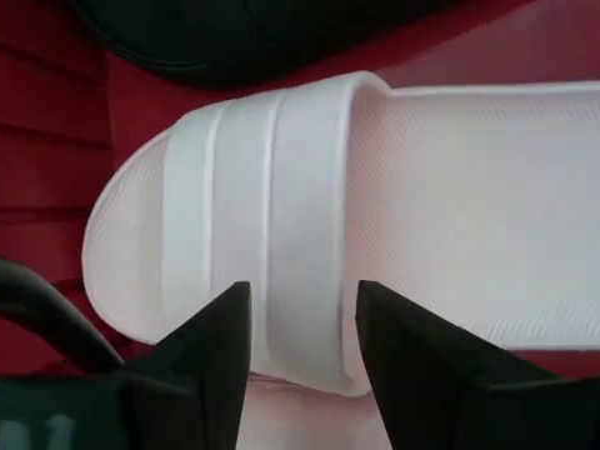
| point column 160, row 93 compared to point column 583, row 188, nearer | point column 583, row 188 |
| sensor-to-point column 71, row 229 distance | 16.9 centimeters |
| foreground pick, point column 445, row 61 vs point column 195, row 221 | point column 195, row 221 |
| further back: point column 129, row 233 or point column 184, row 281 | point column 129, row 233 |
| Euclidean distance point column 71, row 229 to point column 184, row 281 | 6.9 centimeters |
